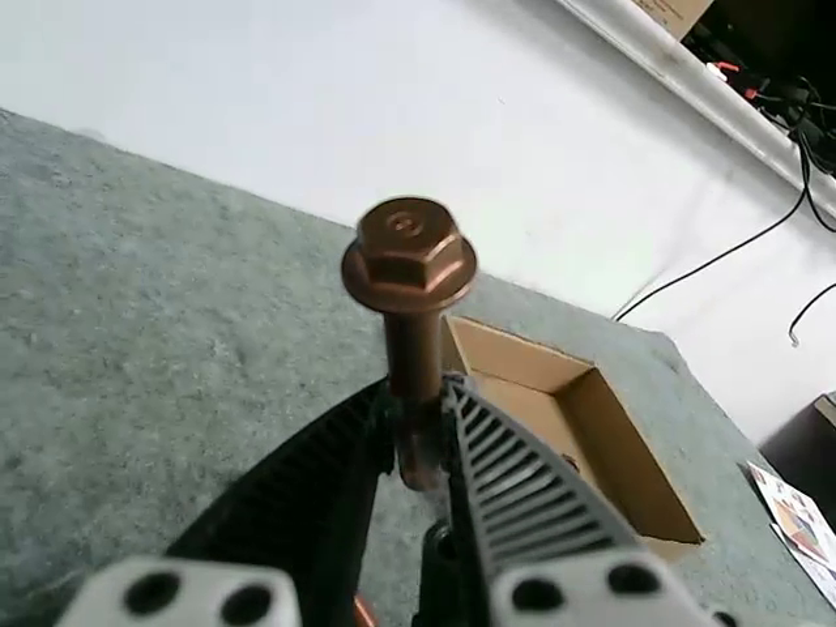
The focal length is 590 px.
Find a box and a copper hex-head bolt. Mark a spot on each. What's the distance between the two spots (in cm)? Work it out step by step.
Box: pixel (555, 392), depth ≈ 47.6 cm
Copper hex-head bolt: pixel (410, 261), depth ≈ 9.4 cm
Offset in the image plane ≈ 13.4 cm
Depth offset = 47.6 − 9.4 = 38.2 cm
Straight-line distance = √(offset in the image plane² + depth offset²) = √(13.4² + 38.2²) = 40.5 cm
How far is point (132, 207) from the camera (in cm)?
37.0
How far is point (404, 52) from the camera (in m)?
0.440
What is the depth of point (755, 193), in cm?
67.2
